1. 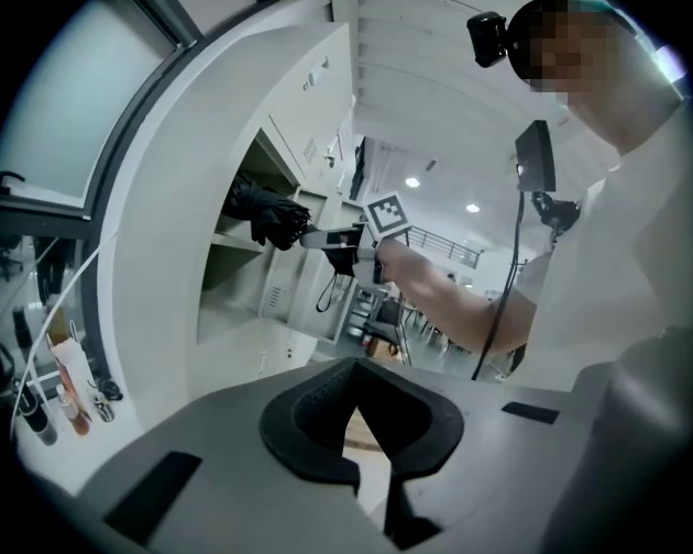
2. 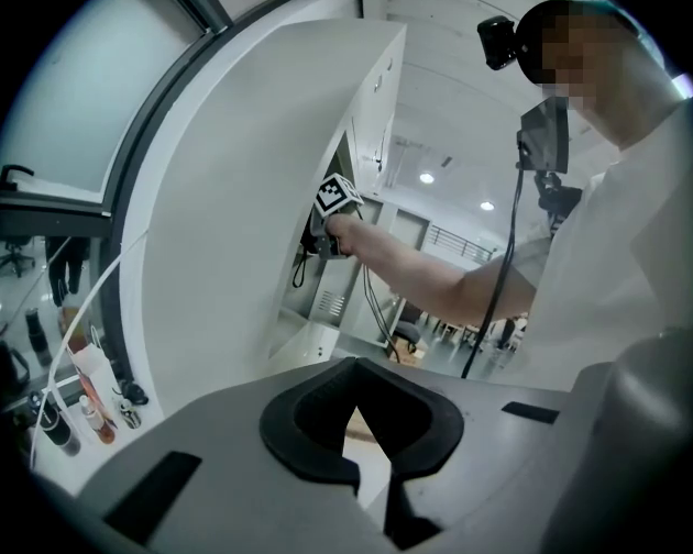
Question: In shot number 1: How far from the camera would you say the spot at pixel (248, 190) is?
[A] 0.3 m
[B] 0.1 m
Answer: A

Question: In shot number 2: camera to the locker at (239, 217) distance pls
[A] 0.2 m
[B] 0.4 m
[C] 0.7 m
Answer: A

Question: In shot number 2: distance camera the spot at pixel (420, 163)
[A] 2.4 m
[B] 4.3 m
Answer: B

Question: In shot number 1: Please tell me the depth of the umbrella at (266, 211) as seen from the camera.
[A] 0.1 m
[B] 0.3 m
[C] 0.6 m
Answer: B

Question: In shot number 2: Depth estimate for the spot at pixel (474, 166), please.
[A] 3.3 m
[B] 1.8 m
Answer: A

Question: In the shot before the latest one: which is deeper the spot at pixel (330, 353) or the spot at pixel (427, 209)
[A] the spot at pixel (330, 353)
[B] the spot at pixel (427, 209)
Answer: B

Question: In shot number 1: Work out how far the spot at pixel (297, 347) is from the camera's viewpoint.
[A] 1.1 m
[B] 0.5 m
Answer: A

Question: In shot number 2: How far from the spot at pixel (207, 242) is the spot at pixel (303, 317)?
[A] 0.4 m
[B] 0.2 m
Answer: A

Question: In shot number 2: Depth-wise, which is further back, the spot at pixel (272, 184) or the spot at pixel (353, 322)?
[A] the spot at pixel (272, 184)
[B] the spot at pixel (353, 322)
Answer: B

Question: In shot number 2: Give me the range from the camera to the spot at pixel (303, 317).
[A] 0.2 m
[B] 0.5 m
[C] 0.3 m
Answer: B

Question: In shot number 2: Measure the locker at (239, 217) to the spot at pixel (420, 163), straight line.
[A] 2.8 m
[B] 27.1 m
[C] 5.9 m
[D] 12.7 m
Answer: C

